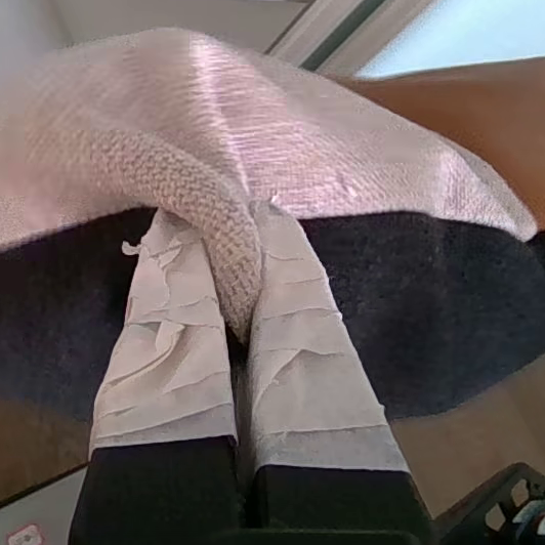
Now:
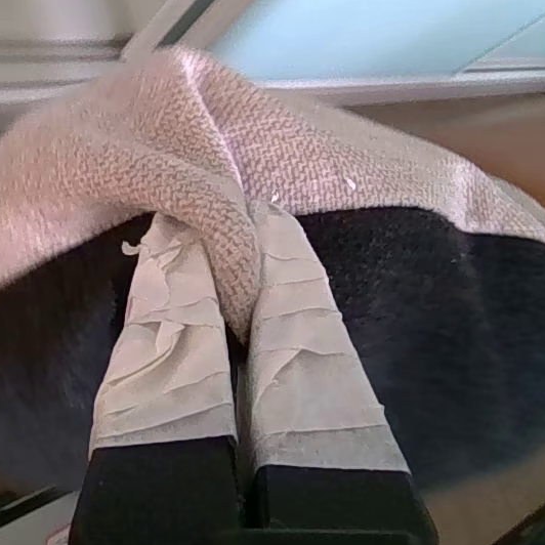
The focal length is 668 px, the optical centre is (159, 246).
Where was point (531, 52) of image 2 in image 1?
hidden
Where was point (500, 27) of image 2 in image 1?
hidden
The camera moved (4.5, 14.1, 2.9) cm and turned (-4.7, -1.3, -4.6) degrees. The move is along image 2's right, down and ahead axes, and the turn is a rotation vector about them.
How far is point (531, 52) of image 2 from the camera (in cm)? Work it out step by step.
Match in image 1: hidden, so can't triangulate
Estimated depth ≈ 148.5 cm
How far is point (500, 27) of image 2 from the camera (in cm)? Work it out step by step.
Match in image 1: hidden, so can't triangulate
Estimated depth ≈ 122.4 cm
